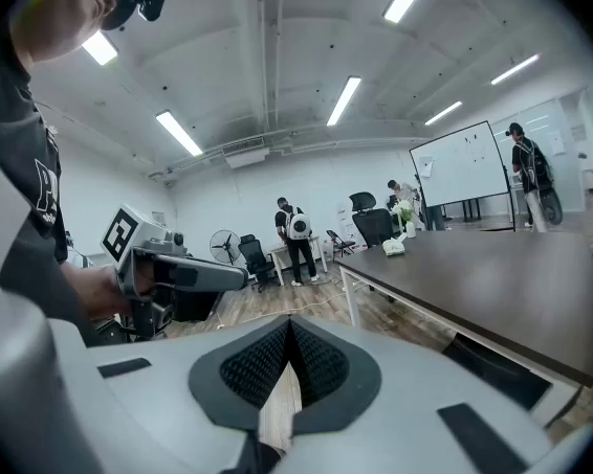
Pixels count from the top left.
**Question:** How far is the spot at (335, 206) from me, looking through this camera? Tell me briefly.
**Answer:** It's 4.07 m away.

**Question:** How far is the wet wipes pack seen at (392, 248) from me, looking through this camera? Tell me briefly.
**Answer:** It's 0.82 m away.

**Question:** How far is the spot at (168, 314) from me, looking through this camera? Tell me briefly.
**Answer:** It's 0.16 m away.

